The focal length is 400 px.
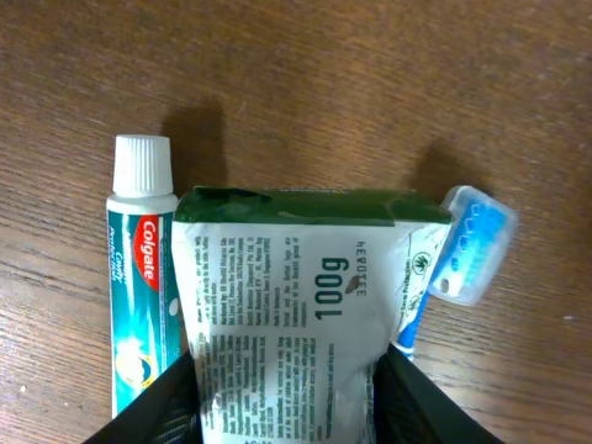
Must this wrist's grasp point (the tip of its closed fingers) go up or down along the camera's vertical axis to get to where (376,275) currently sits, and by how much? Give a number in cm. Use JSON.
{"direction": "up", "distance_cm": 2.4}

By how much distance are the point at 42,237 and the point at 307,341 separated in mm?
120

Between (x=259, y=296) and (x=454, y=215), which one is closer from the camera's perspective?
(x=259, y=296)

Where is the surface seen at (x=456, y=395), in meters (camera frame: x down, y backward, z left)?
(0.068, -0.155, -0.063)

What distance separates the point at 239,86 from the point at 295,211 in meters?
0.076

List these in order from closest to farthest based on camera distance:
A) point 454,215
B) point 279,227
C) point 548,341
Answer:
point 279,227, point 454,215, point 548,341

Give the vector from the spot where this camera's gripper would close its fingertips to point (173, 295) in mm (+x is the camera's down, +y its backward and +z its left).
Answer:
(-10, -33, 38)

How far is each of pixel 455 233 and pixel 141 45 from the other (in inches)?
4.72

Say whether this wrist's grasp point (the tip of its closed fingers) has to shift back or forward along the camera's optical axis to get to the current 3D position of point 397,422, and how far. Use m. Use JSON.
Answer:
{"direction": "back", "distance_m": 0.022}

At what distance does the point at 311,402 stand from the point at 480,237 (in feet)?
0.258

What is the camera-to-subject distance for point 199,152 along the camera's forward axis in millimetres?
139

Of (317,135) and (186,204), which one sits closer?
(186,204)

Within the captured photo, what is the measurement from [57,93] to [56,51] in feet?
0.045

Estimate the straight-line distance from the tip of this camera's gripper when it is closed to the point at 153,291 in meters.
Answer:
0.054

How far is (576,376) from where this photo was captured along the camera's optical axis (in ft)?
0.500

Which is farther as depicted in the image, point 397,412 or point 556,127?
point 556,127

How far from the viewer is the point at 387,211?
0.252ft

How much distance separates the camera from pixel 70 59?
134mm

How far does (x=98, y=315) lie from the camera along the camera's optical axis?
0.499 feet

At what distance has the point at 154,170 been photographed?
0.119 m

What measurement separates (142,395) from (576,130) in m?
0.152

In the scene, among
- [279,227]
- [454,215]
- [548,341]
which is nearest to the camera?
[279,227]

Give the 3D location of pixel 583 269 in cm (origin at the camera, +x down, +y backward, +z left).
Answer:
(1.7, -14.4, -10.5)

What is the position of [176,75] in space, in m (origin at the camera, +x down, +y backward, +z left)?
(-0.049, -0.134, 0.040)

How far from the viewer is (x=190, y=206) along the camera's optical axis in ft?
0.253

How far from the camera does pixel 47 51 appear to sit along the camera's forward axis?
0.134 meters

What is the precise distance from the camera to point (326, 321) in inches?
2.95
